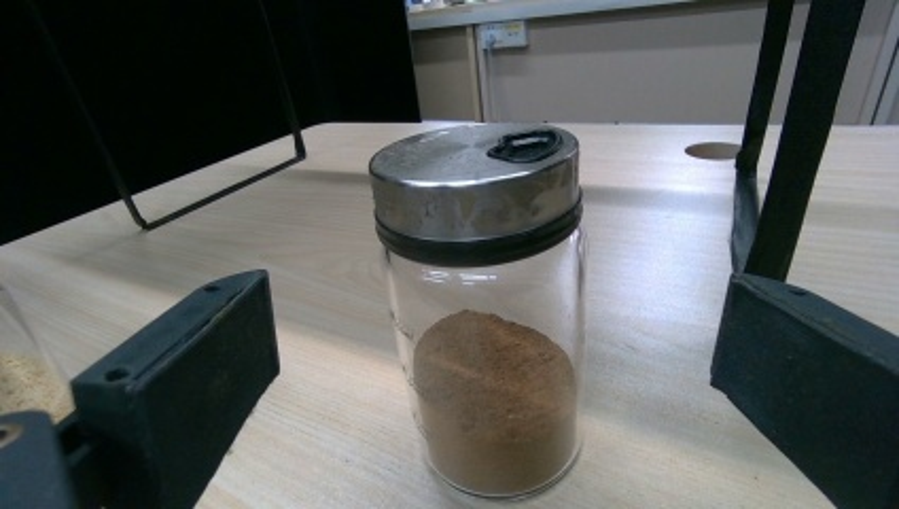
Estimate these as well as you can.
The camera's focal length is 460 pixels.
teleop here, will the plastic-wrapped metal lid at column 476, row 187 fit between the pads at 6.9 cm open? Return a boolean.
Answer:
true
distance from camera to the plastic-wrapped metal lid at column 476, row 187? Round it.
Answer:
4 in
